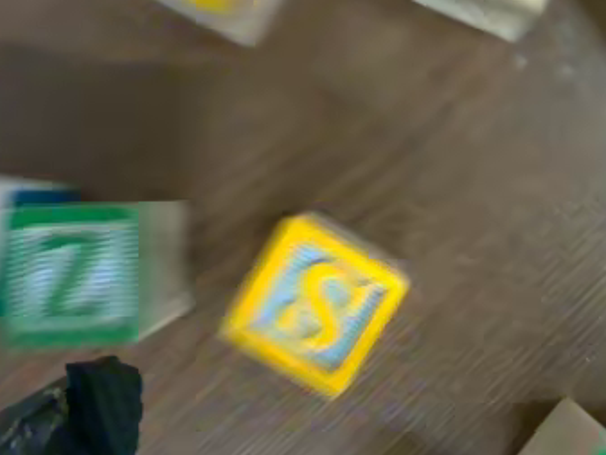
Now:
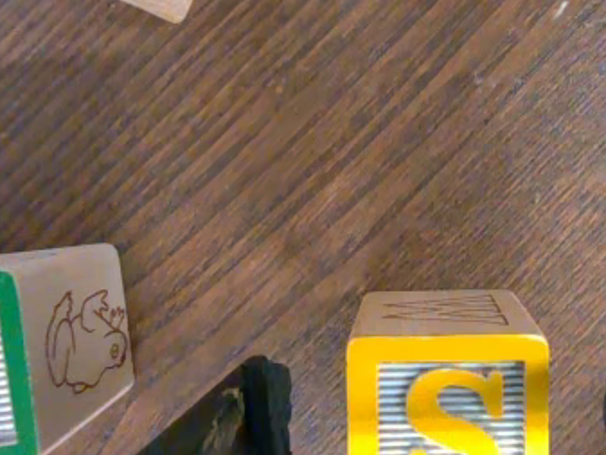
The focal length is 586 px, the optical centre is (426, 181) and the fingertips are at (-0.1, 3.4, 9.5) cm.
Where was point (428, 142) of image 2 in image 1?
[421, 148]
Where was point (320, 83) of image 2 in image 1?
[350, 99]
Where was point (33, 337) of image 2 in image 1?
[143, 256]
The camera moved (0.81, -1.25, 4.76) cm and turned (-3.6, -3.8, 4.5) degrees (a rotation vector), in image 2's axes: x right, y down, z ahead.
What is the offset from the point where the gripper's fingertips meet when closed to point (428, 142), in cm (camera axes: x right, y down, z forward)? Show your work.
In image 1: (421, 148)
Lens distortion: small
Corrected for the turn = (421, 148) rotated by (3.6, 3.8, -4.5) degrees = (456, 110)
Parallax in y = 110 − 142 = -32 px
Pixels from centre = 110 − 181 = -71 px
Depth = (focal length × move down − pixels from centre × move ahead) / parallax = (586 × (-1.25) − (-71) × 4.76) / (-32) = (-732.5 − (-337.96)) / (-32) = -394.54 / (-32) = 12.3 cm
Right of the camera = (x − centre x) × depth / focal length = (428 − 426) × 12.3 / 586 = 0.0 cm
Down from the camera = (y − centre y) × depth / focal length = (142 − 181) × 12.3 / 586 = -0.8 cm
Offset = (right, down, depth) − fingertips = (0.0, -0.8, 12.3) − (-0.1, 3.4, 9.5) = (0.1, -4.2, 2.8) cm
Between the fingers? no
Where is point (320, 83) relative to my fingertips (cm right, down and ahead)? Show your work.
In image 1: (350, 99)
Lens distortion: small
Corrected for the turn = (350, 99) rotated by (3.6, 3.8, -4.5) degrees = (381, 67)
Parallax in x = 381 − 320 = 61 px
Pixels from centre = 381 − 426 = -45 px
Depth = (focal length × move right − pixels from centre × move ahead) / parallax = (586 × 0.81 − (-45) × 4.76) / 61 = (474.66 − (-214.2)) / 61 = 688.86 / 61 = 11.3 cm
Right of the camera = (x − centre x) × depth / focal length = (320 − 426) × 11.3 / 586 = -2.0 cm
Down from the camera = (y − centre y) × depth / focal length = (83 − 181) × 11.3 / 586 = -1.9 cm
Offset = (right, down, depth) − fingertips = (-2.0, -1.9, 11.3) − (-0.1, 3.4, 9.5) = (-1.9, -5.3, 1.8) cm
Between the fingers? no
